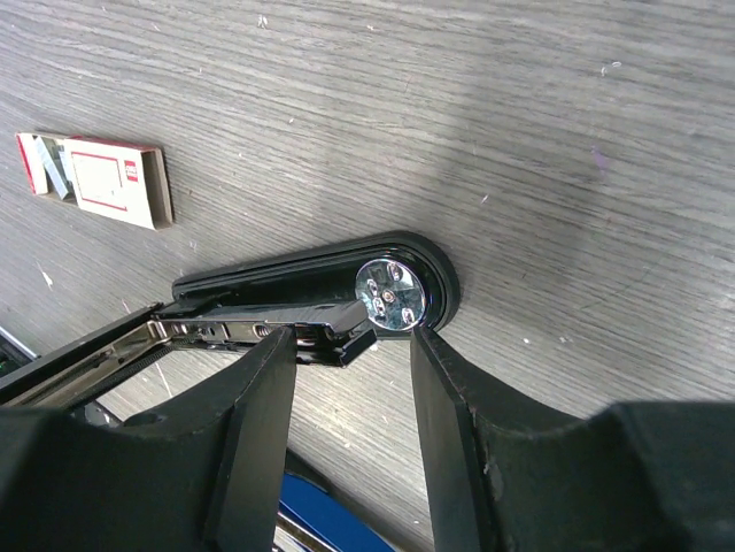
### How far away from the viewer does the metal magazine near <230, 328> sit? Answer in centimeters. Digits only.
18.7

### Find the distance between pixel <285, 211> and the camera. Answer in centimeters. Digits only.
19.1

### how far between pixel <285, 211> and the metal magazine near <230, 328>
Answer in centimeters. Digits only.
5.4

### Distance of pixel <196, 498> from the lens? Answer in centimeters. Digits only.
5.9

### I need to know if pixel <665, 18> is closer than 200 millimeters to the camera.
Yes

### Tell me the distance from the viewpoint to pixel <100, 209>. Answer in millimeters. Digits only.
243

